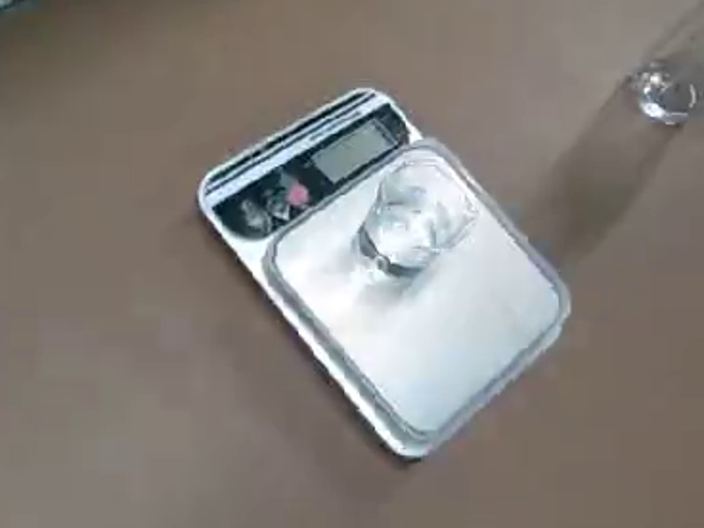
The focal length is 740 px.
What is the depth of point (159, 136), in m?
0.445
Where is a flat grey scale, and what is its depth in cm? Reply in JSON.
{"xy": [423, 299], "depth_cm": 43.2}
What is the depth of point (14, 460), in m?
0.369
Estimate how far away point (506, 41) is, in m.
0.554
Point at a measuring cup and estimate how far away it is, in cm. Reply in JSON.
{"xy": [418, 215], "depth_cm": 44.4}
